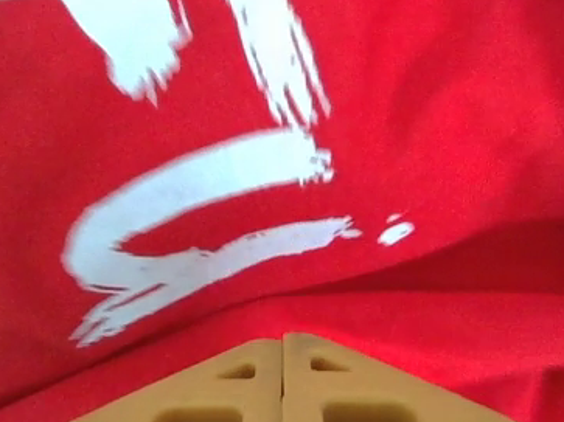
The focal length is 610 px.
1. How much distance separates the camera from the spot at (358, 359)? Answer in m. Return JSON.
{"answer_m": 0.084}
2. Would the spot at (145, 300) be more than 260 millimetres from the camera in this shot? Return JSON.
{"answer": false}
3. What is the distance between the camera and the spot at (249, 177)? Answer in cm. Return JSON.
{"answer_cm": 10.4}
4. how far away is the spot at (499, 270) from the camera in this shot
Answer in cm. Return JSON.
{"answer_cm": 12.3}
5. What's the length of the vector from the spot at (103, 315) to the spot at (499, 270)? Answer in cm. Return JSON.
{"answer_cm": 7.6}
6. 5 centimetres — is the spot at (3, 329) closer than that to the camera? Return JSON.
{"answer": false}
